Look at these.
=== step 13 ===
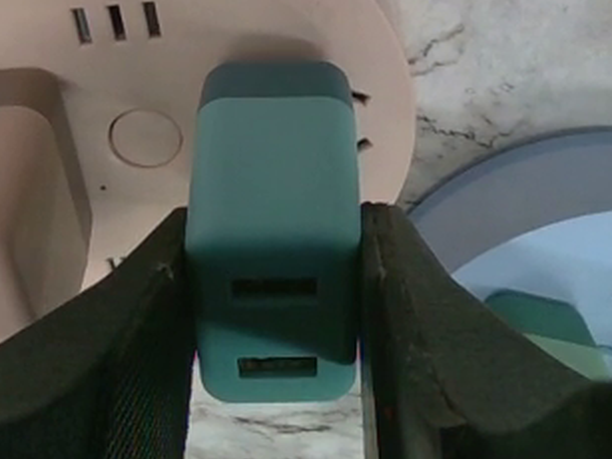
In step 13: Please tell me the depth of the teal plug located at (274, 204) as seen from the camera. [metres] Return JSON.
{"result_m": 0.126}
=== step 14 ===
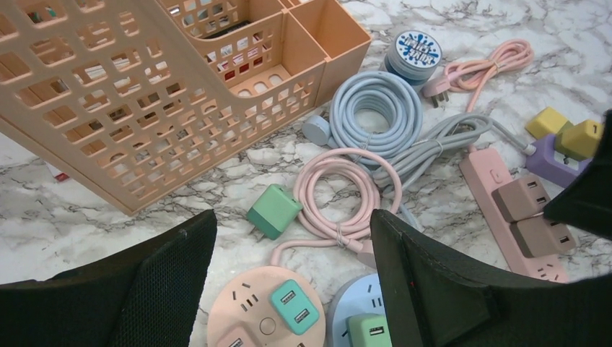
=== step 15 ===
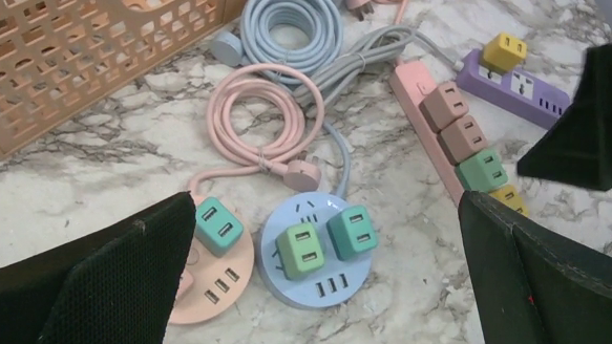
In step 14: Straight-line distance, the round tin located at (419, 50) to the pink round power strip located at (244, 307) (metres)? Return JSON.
{"result_m": 0.350}
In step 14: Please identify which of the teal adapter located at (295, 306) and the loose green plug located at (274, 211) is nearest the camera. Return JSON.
{"result": "teal adapter"}
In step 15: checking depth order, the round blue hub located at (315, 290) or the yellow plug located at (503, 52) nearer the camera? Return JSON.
{"result": "round blue hub"}
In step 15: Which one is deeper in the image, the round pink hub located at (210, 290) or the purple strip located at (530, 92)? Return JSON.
{"result": "purple strip"}
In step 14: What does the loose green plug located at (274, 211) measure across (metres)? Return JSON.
{"result_m": 0.049}
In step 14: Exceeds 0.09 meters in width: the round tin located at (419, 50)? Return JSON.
{"result": false}
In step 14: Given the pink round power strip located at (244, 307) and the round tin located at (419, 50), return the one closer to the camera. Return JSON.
{"result": "pink round power strip"}
